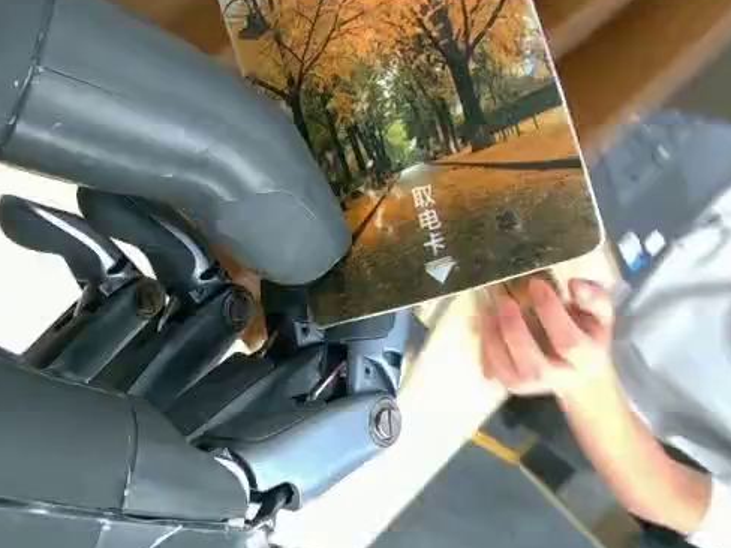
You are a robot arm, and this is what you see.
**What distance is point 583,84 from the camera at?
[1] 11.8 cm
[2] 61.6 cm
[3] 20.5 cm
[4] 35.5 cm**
3

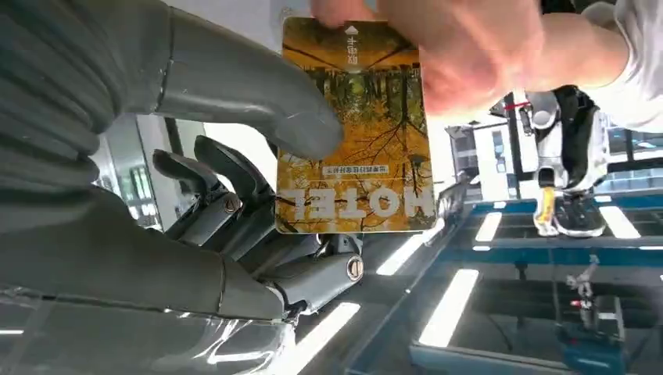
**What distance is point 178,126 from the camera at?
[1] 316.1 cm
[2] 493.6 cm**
1

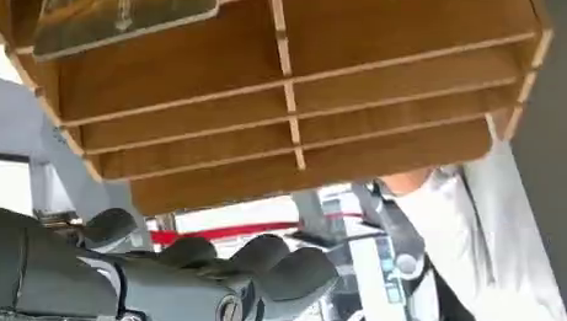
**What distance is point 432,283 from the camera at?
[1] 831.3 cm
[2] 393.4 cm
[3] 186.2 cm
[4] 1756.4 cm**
3

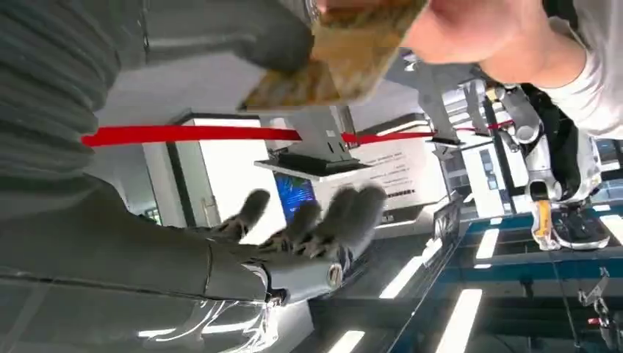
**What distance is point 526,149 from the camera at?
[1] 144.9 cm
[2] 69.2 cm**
1

